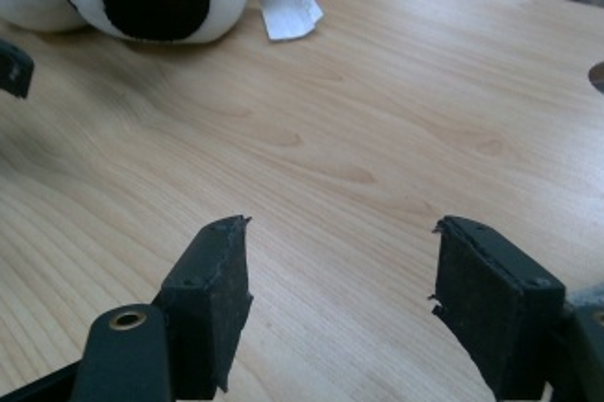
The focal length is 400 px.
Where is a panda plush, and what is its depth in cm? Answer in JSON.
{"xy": [145, 21], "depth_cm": 27.8}
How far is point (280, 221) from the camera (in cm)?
19.8
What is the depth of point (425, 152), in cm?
22.0
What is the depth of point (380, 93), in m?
0.254
